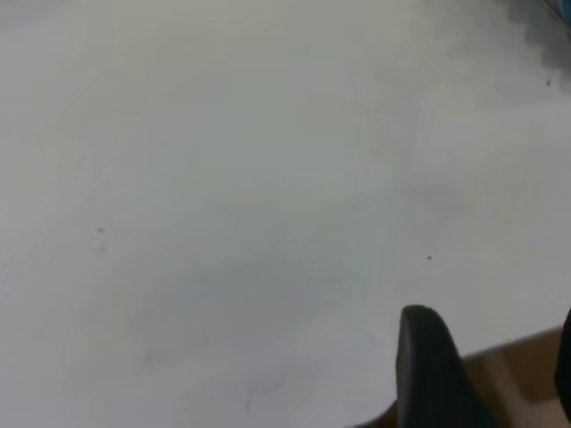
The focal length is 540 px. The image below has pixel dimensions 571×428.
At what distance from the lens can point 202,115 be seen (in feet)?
1.67

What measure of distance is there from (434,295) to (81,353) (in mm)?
271

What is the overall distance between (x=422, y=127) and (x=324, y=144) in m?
0.10

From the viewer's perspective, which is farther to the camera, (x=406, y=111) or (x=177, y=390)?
(x=406, y=111)

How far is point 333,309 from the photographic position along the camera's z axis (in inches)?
16.77

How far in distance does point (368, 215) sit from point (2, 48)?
1.276 feet

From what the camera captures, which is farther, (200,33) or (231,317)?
(200,33)

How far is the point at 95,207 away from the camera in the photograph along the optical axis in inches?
17.98

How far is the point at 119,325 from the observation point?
41.2 cm

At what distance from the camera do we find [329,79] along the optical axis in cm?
54.8

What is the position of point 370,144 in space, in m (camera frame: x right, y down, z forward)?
(0.074, -0.070, 0.511)

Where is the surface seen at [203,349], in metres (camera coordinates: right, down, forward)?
(-0.065, 0.096, 0.406)

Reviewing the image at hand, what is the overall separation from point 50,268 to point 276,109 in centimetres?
24.3

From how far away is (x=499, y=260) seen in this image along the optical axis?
1.482 ft

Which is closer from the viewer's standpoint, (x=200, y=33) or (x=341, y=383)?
(x=341, y=383)

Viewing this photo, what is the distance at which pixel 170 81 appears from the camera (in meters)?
0.53

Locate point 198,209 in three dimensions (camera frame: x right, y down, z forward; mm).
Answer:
(-79, -9, 462)

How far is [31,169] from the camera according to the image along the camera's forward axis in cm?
47.0

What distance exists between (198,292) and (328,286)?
0.10 m

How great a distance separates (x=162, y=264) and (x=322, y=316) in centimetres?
13.4

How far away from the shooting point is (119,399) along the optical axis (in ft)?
1.27
